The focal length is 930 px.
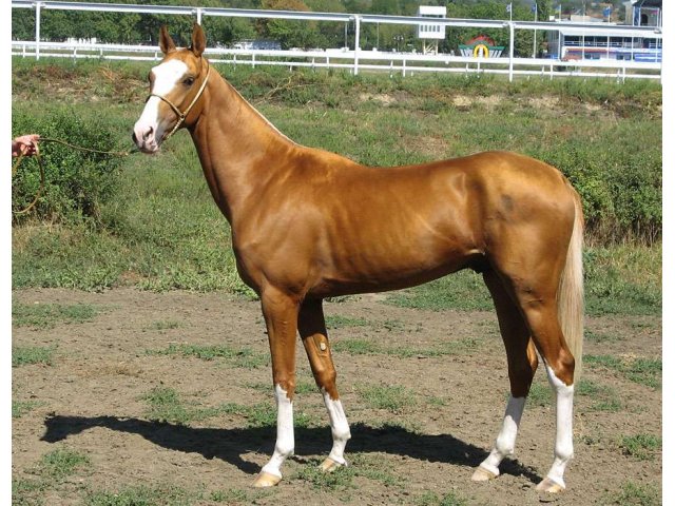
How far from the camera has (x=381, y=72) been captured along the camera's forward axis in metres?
25.6

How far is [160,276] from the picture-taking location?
428 inches

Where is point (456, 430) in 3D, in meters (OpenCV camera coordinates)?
(0.81, 1.21, 6.38)

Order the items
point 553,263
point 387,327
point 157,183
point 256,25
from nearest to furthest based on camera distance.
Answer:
point 553,263 → point 387,327 → point 157,183 → point 256,25

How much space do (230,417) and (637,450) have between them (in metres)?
2.74

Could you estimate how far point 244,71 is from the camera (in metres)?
21.2

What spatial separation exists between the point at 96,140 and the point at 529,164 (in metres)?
8.11

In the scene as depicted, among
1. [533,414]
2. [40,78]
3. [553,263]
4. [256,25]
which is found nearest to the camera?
[553,263]

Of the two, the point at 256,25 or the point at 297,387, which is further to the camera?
the point at 256,25

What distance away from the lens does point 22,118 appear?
12.4m

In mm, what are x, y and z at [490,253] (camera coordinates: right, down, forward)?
(848, 3, 5164)

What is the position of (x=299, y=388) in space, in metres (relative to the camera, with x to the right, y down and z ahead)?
(-0.29, 1.04, 7.15)

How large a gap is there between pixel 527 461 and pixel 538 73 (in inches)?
739

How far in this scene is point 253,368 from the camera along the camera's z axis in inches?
304

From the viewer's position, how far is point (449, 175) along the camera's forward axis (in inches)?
208

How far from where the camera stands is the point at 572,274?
209 inches

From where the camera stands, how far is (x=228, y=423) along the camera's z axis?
21.3 ft

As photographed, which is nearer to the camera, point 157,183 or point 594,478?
point 594,478

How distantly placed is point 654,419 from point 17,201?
8414 mm

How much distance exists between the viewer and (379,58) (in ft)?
80.4

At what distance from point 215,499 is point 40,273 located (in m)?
6.42

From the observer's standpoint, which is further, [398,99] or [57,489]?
[398,99]

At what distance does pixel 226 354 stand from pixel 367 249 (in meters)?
3.13
